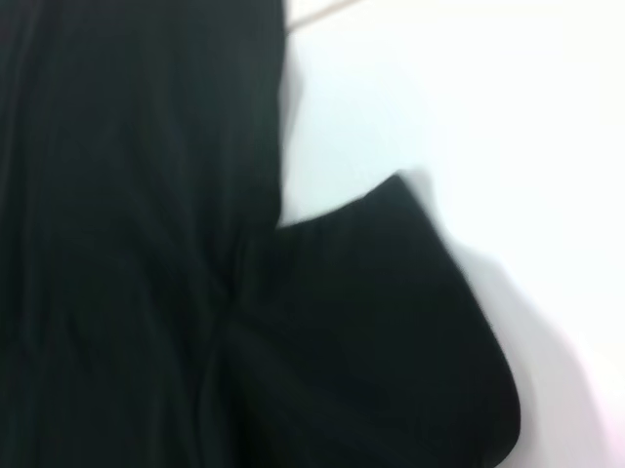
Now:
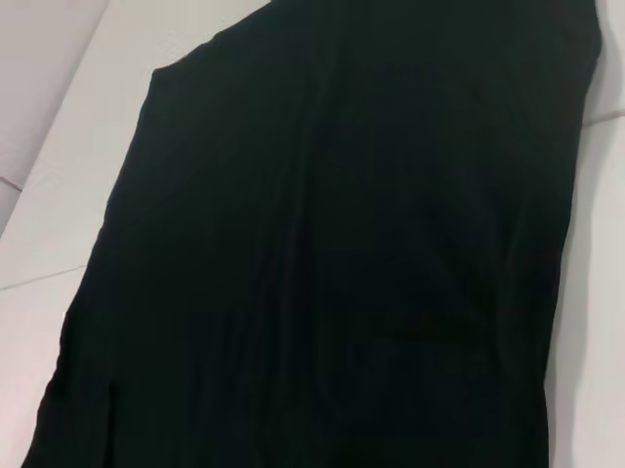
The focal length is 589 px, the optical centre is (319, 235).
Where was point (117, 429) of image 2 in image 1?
out of view
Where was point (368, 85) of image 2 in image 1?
[76, 24]
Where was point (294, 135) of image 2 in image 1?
[6, 83]
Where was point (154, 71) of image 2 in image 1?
out of view
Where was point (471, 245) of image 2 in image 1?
[164, 174]
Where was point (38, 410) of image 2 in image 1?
out of view
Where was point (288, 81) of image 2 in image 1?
[1, 27]
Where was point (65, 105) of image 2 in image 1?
out of view
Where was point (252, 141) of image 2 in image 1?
out of view
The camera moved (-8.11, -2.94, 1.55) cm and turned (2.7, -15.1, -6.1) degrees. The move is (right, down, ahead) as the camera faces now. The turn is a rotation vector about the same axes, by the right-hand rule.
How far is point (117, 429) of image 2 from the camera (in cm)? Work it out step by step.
Match in image 1: out of view, so can't triangulate
Depth by eye ≈ 47.0 cm
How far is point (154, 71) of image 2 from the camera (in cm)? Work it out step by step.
Match in image 1: out of view, so can't triangulate
Depth by eye ≈ 77.9 cm
